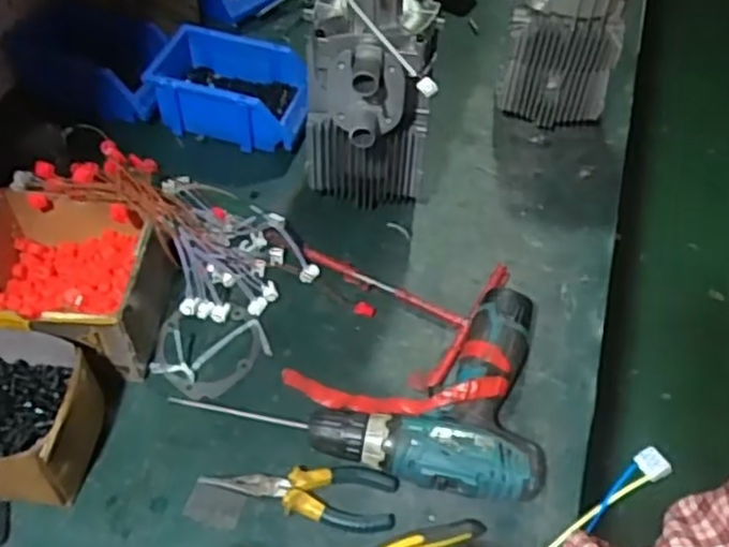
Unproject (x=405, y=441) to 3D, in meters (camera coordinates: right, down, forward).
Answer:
(0.033, 0.136, 0.593)

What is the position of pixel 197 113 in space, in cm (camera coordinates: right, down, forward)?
(-19.6, -18.9, 86.2)

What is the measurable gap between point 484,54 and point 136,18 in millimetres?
464

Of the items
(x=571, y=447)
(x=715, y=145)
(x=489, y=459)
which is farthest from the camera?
(x=715, y=145)

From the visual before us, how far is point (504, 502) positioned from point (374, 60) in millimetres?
387

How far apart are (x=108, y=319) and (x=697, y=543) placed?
460mm

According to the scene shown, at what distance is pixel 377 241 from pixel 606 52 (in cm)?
33.6

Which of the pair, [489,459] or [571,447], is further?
[571,447]

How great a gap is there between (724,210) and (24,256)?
5.813 feet

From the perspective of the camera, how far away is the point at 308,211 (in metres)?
0.80

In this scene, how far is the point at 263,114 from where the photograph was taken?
0.84m

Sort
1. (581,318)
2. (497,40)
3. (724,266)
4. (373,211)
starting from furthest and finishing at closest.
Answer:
1. (724,266)
2. (497,40)
3. (373,211)
4. (581,318)

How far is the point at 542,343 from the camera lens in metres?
0.72

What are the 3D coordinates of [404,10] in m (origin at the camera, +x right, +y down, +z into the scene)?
(0.038, -0.247, 0.687)

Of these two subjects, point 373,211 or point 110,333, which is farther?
point 373,211

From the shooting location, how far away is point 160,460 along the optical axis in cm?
62.5

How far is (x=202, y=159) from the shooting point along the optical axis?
0.89 metres

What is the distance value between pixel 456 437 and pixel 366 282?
212 mm

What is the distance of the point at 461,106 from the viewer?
94.9cm

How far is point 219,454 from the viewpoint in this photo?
628mm

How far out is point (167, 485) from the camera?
61.3 centimetres

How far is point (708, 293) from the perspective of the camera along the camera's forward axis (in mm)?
1699

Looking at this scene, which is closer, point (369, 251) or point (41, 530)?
point (41, 530)
